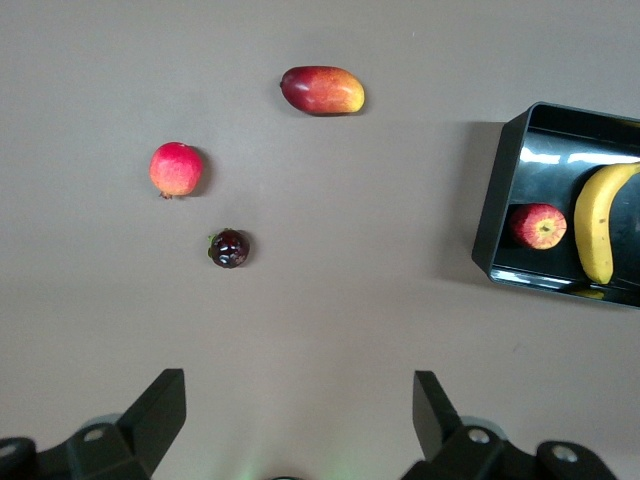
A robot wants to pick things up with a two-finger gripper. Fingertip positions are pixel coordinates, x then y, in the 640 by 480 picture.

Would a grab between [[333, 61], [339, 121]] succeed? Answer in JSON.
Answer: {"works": true}

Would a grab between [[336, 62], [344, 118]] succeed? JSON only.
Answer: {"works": true}

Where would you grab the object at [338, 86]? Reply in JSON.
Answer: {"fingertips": [[322, 62], [322, 120]]}

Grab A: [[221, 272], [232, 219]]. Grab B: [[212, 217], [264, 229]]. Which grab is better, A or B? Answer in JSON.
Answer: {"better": "A", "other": "misses"}

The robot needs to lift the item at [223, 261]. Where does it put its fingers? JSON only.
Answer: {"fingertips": [[218, 226], [244, 268]]}

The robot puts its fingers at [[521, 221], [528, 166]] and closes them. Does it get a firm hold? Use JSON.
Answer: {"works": false, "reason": "finger_hits_object"}

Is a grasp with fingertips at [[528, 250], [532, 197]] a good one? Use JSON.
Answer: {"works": true}

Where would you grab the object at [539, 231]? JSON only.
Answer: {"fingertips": [[523, 252], [540, 196]]}

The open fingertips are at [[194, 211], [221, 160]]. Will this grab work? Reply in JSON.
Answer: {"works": false, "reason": "misses"}

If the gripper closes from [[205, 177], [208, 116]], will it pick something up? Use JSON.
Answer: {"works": false, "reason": "misses"}

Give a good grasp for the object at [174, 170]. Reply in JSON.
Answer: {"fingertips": [[177, 199], [178, 139]]}

